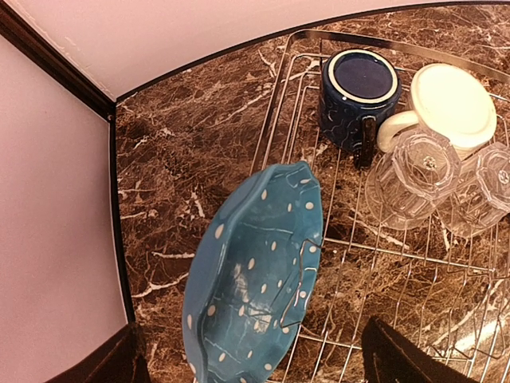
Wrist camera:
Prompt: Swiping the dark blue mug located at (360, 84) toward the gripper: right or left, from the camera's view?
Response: left

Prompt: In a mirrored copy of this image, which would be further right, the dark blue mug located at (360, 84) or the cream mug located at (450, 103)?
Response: the dark blue mug

